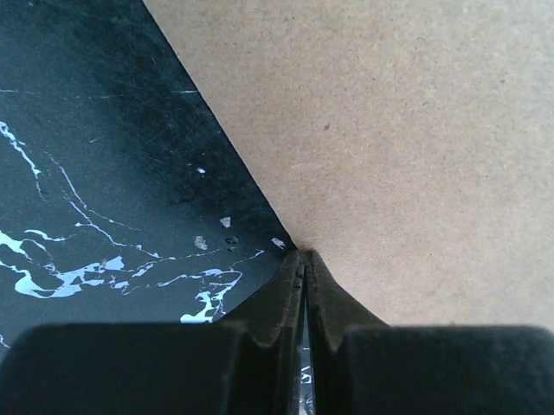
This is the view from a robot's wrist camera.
What advance is still needed to bring the fingertips level with the brown backing board at (455, 130)? (in centimeters)
2.0 centimetres
How far apart sideways are the gripper tips and the brown backing board at (455, 130), and in what direction? (in centimeters)
right by 5.2 centimetres
